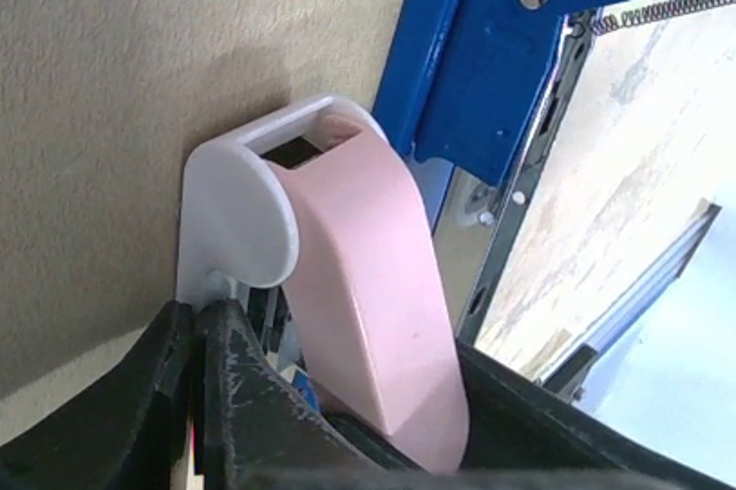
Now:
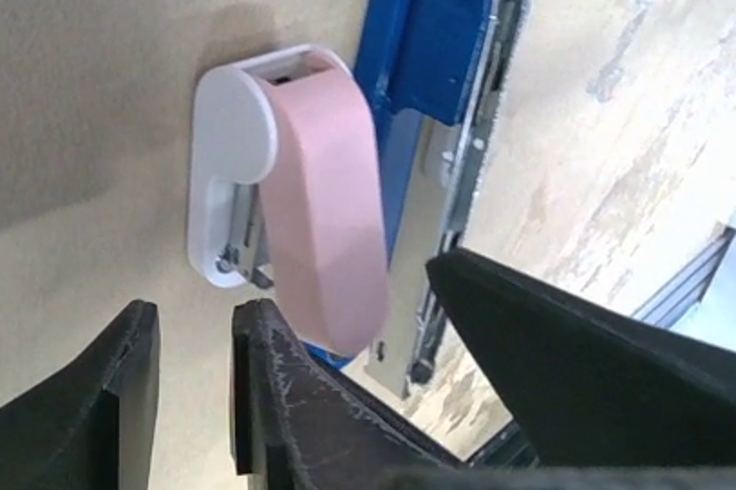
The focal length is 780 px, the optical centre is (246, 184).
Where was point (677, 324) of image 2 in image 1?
[656, 302]
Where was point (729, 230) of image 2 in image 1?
[714, 207]
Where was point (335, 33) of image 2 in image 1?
[355, 70]
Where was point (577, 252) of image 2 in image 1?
[577, 253]
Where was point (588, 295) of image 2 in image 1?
[580, 291]
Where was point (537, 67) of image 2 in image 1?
hidden
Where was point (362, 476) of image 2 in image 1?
on the gripper
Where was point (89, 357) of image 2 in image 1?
on the gripper
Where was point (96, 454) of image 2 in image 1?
on the gripper
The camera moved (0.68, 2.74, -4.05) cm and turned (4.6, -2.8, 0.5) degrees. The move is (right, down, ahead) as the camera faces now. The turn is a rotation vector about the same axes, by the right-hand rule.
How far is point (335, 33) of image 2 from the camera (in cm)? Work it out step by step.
In image 1: (355, 70)
Lens distortion: small
Without the rotation = (355, 70) rotated by (-4.6, 2.8, -0.5) degrees = (392, 132)
Parallax in y = 132 - 33 = 99 px
Pixels from centre = 132 - 184 = -52 px
Depth = (focal length * move down - pixels from centre * move ahead) / parallax = (780 * 2.74 - (-52) * (-4.05)) / 99 = (2137.2 - 210.6) / 99 = 1926.6 / 99 = 19.5 cm
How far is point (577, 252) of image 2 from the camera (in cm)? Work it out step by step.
In image 1: (577, 253)
Lens distortion: small
Without the rotation = (577, 253) rotated by (-4.6, 2.8, -0.5) degrees = (628, 316)
Parallax in y = 316 - 252 = 64 px
Pixels from centre = 316 - 184 = 132 px
Depth = (focal length * move down - pixels from centre * move ahead) / parallax = (780 * 2.74 - 132 * (-4.05)) / 64 = (2137.2 - (-534.6)) / 64 = 2671.8 / 64 = 41.7 cm
